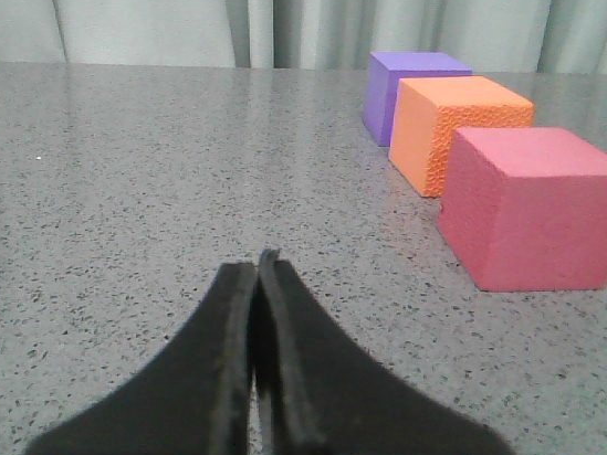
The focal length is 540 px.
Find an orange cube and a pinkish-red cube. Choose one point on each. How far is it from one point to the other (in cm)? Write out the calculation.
Orange cube: at (433, 105), depth: about 31.9 cm
Pinkish-red cube: at (522, 219), depth: about 23.5 cm
Difference across the image: about 6.0 cm
Depth difference = 31.9 - 23.5 = 8.4 cm
Straight-line distance = sqrt(difference across the image^2 + depth difference^2) = sqrt(6.0^2 + 8.4^2) = 10.3 cm
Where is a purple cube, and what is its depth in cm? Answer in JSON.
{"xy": [389, 66], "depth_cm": 39.7}
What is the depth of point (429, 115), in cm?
32.5
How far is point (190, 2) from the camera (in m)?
0.606
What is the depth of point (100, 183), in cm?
34.7
